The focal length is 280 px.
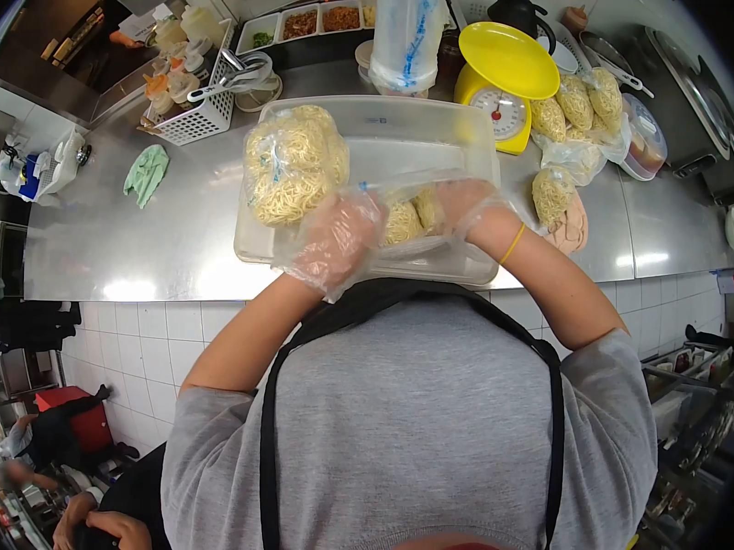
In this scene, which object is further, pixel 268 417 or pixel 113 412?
pixel 113 412

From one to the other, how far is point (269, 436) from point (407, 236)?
0.301 metres

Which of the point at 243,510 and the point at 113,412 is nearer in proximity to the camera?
the point at 243,510

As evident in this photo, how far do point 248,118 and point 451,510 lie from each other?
669 mm

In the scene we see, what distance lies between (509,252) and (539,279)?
1.65 inches

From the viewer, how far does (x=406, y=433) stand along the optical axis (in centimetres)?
15.2

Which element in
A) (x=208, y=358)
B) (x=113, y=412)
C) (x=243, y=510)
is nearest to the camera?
(x=243, y=510)

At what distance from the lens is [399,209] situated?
1.259ft

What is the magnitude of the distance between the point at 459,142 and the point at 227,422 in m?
0.517

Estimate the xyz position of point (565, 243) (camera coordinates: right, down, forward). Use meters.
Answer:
(0.355, -0.056, 0.408)

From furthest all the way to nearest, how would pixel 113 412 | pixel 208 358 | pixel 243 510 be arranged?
1. pixel 113 412
2. pixel 208 358
3. pixel 243 510

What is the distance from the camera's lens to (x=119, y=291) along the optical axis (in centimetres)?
145.1

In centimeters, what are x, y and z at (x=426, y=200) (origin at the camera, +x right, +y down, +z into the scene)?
(8.4, -10.4, 38.1)

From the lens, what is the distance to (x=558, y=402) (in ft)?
0.469

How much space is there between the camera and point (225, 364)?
26.4 cm

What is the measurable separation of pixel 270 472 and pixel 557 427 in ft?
0.591

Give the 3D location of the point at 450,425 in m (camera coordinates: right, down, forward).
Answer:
(0.053, 0.092, 0.151)

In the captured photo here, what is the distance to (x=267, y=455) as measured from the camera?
139 mm

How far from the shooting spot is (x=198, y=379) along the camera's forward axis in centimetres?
26.0

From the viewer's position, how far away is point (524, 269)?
24.8 centimetres

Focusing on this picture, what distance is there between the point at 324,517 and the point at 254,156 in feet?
1.178

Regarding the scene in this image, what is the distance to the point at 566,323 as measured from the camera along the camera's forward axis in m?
0.235
